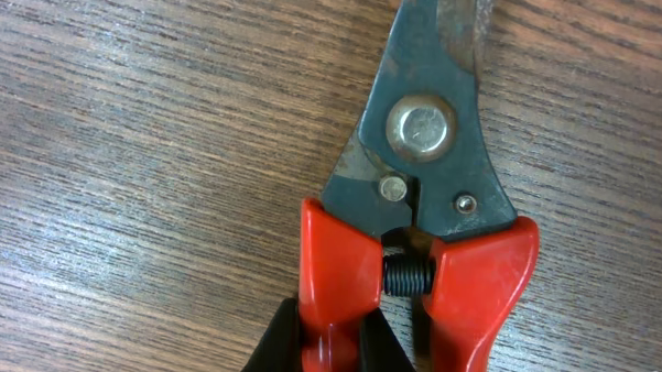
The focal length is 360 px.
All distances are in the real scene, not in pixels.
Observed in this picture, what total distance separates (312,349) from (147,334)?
6.0cm

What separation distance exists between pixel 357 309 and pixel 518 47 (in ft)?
0.22

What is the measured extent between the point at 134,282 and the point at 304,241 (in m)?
0.05

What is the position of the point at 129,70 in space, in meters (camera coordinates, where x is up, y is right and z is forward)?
(0.026, -0.046, 0.081)

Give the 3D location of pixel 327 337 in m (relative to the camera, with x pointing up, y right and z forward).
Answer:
(-0.031, -0.001, 0.073)

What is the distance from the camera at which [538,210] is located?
8.9 centimetres

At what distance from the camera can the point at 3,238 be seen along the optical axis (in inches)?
3.64

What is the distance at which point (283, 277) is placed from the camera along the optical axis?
0.10 meters

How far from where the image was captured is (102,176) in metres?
0.09

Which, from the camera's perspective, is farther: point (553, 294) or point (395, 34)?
point (553, 294)

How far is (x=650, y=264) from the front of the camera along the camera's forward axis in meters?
0.09

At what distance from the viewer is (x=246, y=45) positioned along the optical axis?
0.261ft

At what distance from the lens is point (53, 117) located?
0.08 meters

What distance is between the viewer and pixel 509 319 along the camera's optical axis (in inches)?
3.83

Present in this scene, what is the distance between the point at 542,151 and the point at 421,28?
45 millimetres

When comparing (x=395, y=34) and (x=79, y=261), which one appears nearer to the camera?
(x=395, y=34)

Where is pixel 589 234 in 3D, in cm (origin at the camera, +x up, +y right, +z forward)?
(-1.3, 6.6, 9.1)

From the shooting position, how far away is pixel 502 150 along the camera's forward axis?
85 mm

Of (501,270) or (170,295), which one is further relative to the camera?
(170,295)

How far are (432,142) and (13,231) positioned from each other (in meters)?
0.11

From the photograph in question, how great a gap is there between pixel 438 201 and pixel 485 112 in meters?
0.03
